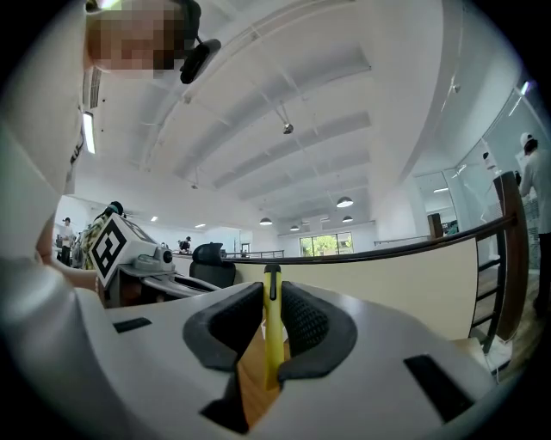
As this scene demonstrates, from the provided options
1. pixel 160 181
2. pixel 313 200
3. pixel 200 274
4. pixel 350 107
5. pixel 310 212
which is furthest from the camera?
pixel 310 212

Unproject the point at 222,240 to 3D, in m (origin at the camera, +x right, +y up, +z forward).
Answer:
(-2.307, -0.983, 5.483)

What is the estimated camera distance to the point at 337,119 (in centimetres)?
235.8

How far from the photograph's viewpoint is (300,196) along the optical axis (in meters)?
5.29

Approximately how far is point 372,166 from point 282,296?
15.397 feet

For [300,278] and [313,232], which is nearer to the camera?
[300,278]

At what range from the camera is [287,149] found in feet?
10.61

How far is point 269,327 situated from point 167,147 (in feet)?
12.78

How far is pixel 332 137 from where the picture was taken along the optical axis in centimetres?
281.5

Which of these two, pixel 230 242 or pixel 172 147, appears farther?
pixel 230 242

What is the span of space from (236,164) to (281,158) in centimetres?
134.4

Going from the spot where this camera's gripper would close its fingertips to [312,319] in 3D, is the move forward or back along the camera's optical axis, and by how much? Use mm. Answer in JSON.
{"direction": "back", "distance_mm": 42}

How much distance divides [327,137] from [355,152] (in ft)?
3.62

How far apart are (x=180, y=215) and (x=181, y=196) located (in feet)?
2.32

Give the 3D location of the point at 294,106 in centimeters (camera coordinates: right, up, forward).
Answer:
(37.6, 218.5, 205.3)

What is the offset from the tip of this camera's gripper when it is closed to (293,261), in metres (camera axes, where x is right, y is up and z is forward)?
(0.116, -0.205, 0.634)

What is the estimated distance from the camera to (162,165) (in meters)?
2.89

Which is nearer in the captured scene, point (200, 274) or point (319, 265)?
point (319, 265)

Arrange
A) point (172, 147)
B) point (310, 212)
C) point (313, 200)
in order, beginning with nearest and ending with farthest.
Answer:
1. point (172, 147)
2. point (313, 200)
3. point (310, 212)

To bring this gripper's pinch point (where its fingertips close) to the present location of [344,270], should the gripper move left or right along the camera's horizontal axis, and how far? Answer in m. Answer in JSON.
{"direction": "right", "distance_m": 0.349}

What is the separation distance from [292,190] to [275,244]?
2.74 meters

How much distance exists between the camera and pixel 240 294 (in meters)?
0.08

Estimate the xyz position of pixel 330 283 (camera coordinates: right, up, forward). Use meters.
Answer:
(0.278, -0.328, 0.584)

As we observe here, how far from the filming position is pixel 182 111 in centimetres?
168.3

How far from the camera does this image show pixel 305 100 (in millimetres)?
1943

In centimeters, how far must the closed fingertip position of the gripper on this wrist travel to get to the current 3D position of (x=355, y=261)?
61.9

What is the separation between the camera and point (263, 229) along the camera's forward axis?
243.59 inches
